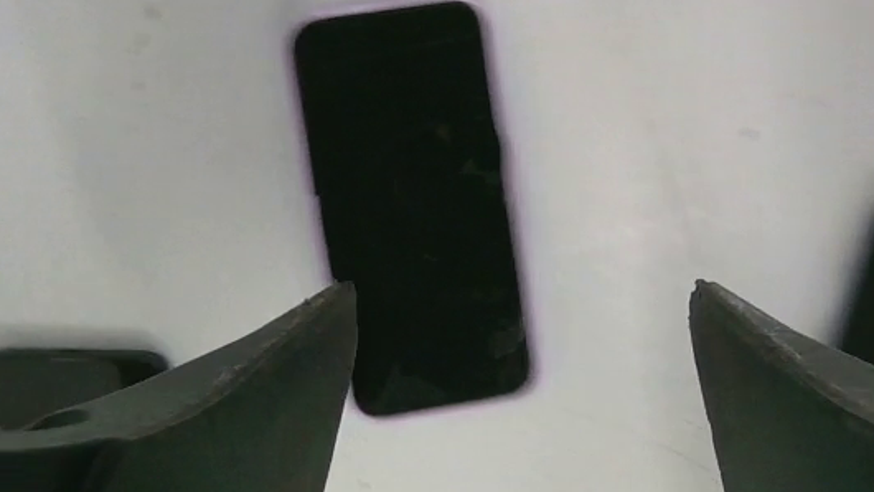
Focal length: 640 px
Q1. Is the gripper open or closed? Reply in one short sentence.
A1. The gripper is open.

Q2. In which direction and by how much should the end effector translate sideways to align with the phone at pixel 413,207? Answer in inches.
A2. Left: 1.5 inches.

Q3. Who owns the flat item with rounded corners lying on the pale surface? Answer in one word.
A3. Unknown

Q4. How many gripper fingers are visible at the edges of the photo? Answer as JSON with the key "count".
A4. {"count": 2}

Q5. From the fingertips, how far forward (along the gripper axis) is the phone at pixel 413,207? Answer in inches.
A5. Roughly 2.7 inches.

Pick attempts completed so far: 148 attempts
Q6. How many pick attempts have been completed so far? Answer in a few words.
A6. 148 attempts

